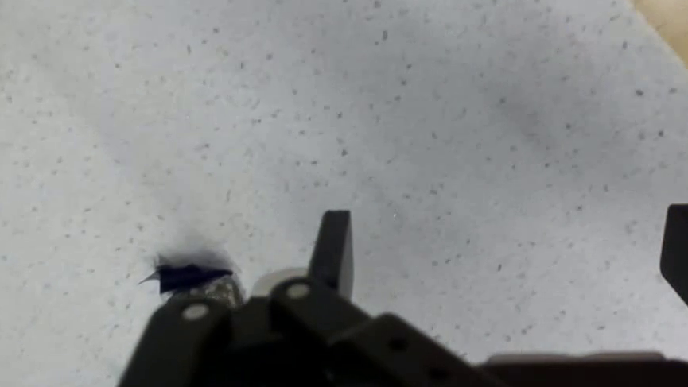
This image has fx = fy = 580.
Question: Where along the depth axis is the point at (x=125, y=187), counting from the camera in millimetres?
Answer: I'd estimate 289 mm.

Question: What depth would a depth sensor at the camera report for the point at (x=534, y=185) in millimetres?
Answer: Roughly 219 mm from the viewpoint.

Question: Find the depth of the point at (x=320, y=137). Use millimetres.
Answer: Roughly 246 mm.

Question: Measure the point at (x=125, y=187) to the point at (x=320, y=137), straight line. Use millimetres.
Answer: I get 106 mm.

Question: Can you tell how far the point at (x=125, y=241) is from the camera in millimetres?
Answer: It's 299 mm away.

Question: Next, the distance between the point at (x=294, y=160) and the point at (x=534, y=185). Use millimetres.
Answer: Straight line: 101 mm.

Question: Is the distance from the camera to the point at (x=600, y=170) greater than the distance to the point at (x=294, y=160)? Reply YES or NO.
Answer: NO

